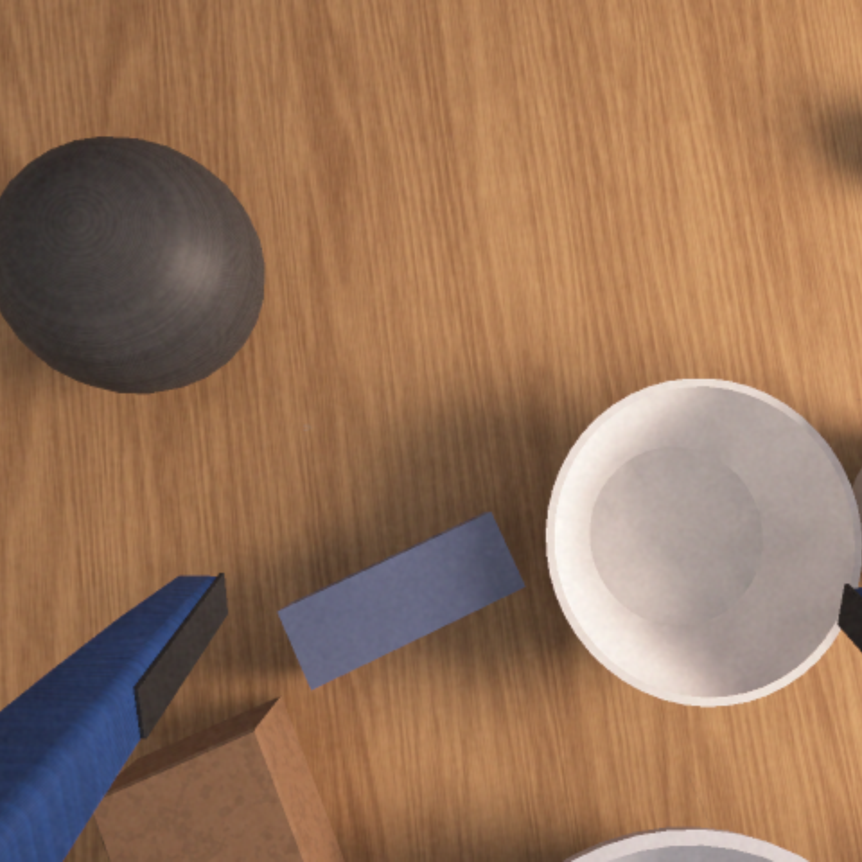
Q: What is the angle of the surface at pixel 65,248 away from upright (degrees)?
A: ~80 deg
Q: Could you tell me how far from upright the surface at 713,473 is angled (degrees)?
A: ~90 deg
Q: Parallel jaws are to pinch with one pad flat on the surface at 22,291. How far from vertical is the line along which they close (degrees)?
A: ~37 deg
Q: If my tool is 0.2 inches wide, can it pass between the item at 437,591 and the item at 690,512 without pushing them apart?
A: Yes
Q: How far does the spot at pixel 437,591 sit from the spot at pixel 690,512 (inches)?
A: ~3.3 inches
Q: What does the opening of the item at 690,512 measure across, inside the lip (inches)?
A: ~3.4 inches
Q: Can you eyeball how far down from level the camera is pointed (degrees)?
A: ~84 deg
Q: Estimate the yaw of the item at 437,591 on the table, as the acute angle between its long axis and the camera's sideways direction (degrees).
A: ~24 deg
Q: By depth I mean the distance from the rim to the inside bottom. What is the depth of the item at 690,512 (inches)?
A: ~1.0 inches
